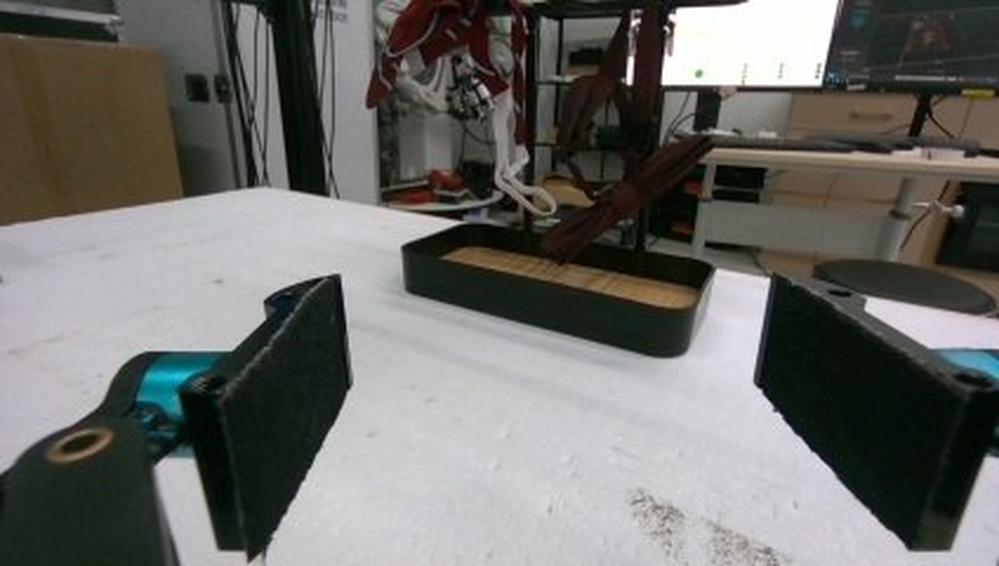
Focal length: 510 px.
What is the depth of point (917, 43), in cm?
140.8
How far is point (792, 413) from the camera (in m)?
0.089
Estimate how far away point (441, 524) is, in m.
0.163
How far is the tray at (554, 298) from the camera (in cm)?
31.7
